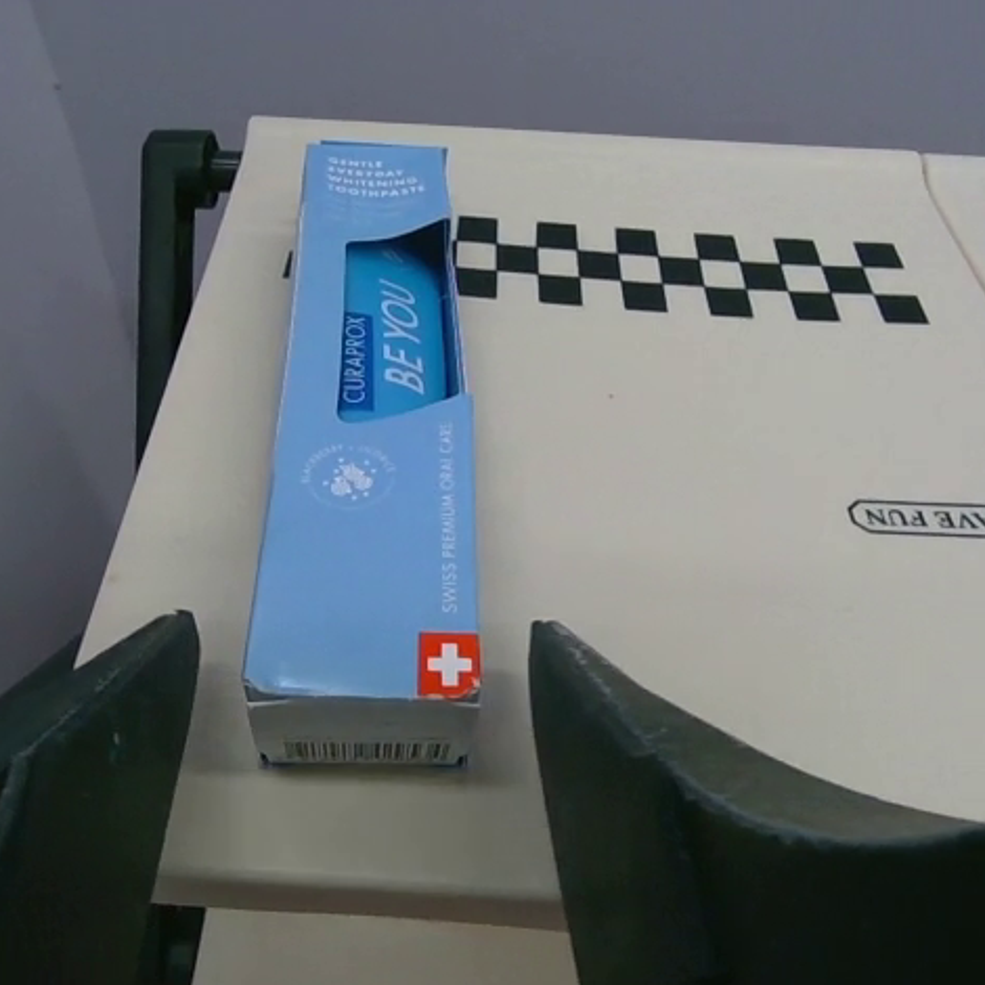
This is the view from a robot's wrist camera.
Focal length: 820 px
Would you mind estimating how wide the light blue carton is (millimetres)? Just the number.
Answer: 37
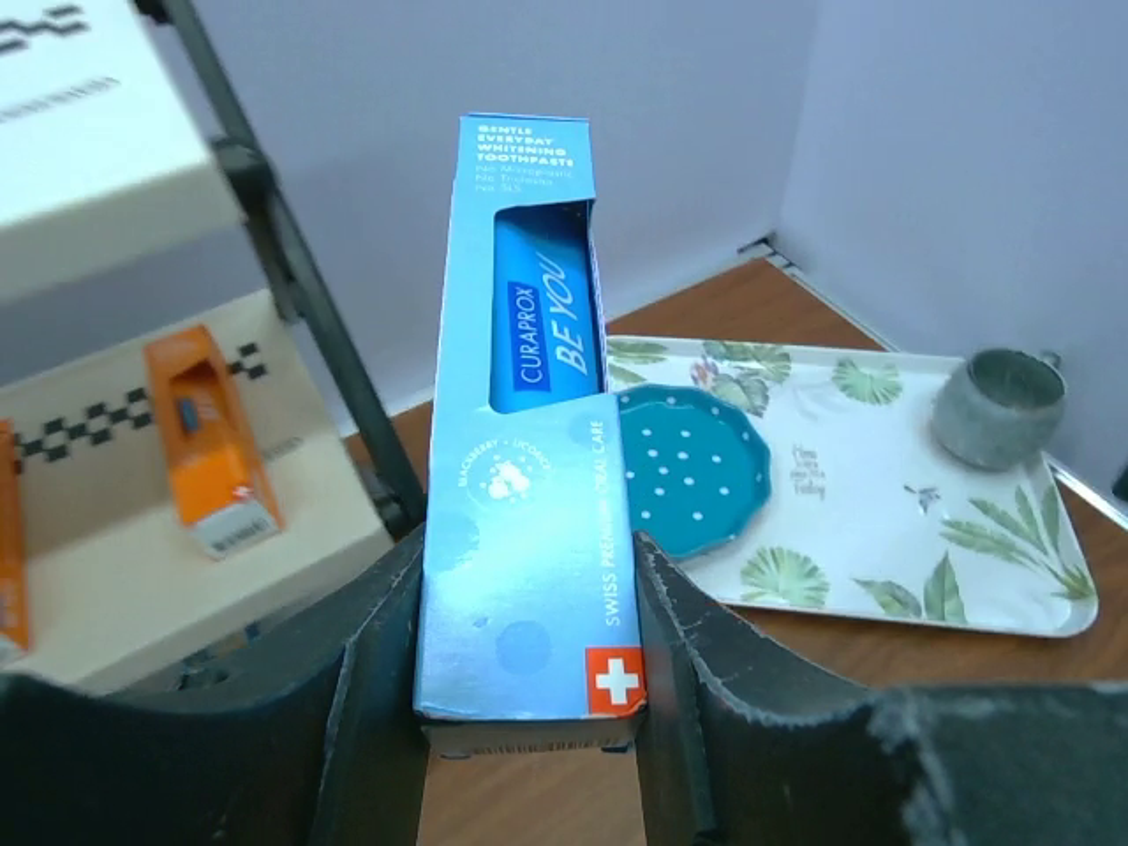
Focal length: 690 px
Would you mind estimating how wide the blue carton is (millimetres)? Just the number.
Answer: 36
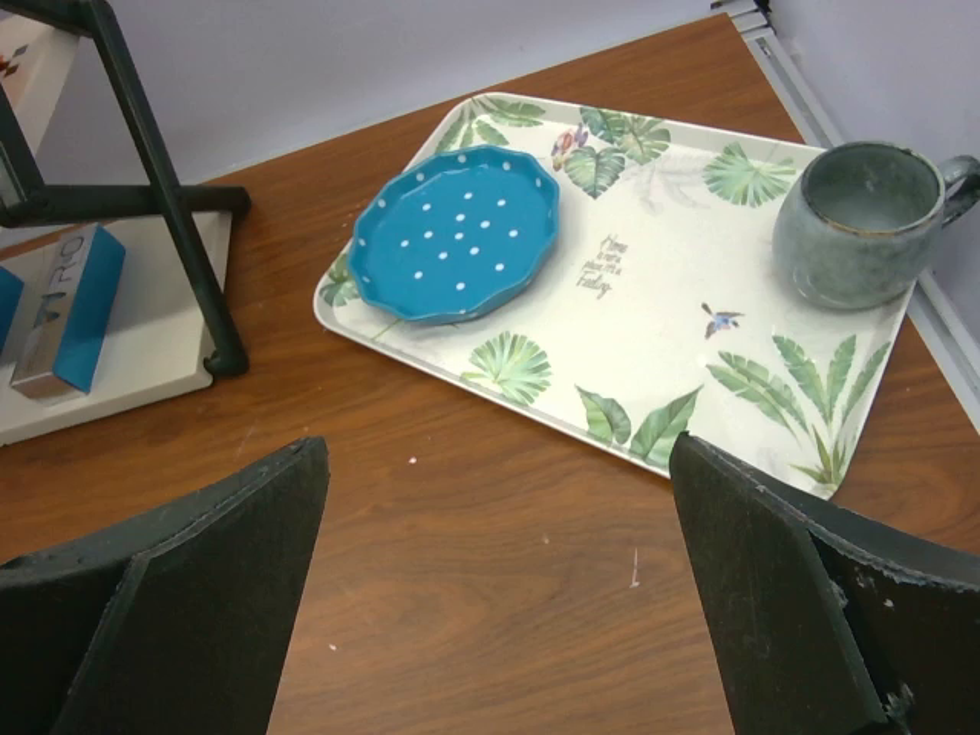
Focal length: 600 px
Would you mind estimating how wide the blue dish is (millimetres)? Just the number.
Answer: 192
